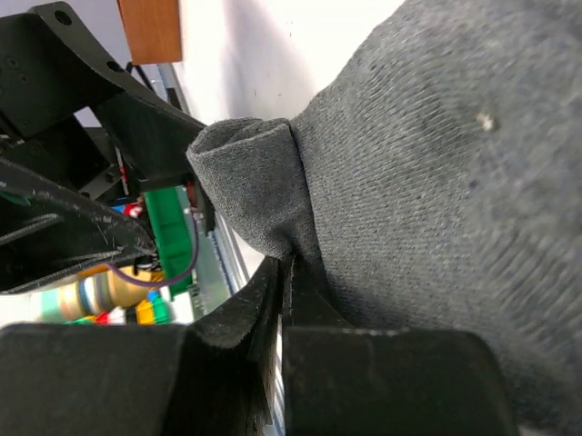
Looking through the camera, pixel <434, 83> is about 67 mm away.
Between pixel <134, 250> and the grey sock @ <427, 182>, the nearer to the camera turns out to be the grey sock @ <427, 182>.
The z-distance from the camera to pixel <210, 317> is 81 mm.
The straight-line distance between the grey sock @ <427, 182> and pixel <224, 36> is 181 mm.
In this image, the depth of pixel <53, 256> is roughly 152 mm.
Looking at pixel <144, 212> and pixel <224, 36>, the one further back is pixel <144, 212>.
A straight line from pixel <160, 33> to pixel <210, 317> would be 345 mm long.
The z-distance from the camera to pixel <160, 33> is 340 mm.
